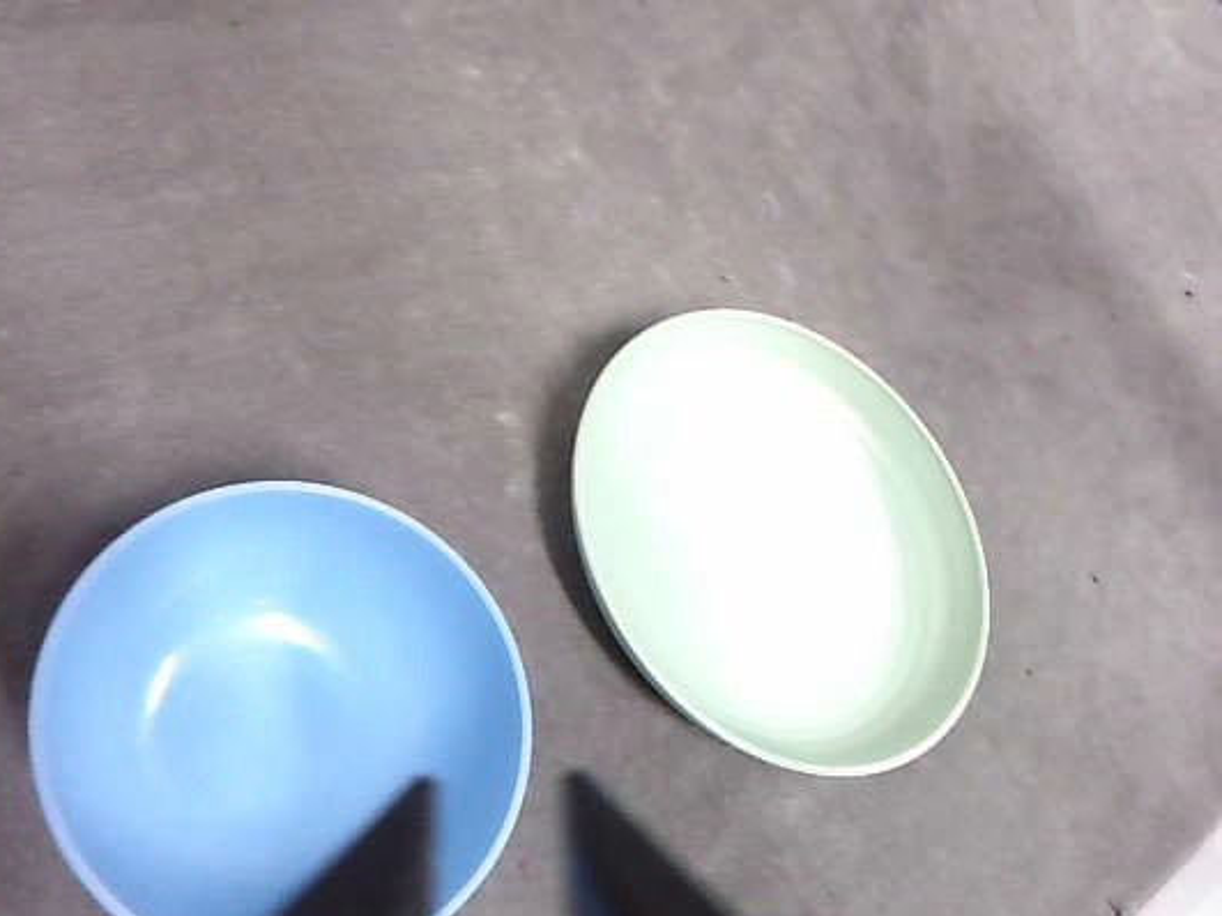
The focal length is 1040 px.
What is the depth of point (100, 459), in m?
0.347
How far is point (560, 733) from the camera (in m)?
0.377
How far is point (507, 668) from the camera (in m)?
0.326
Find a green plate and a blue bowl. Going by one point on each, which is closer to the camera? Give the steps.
Green plate: at (778, 539), depth ~ 44.7 cm
Blue bowl: at (272, 654), depth ~ 33.9 cm
Depths: 33.9 < 44.7
Closer: blue bowl
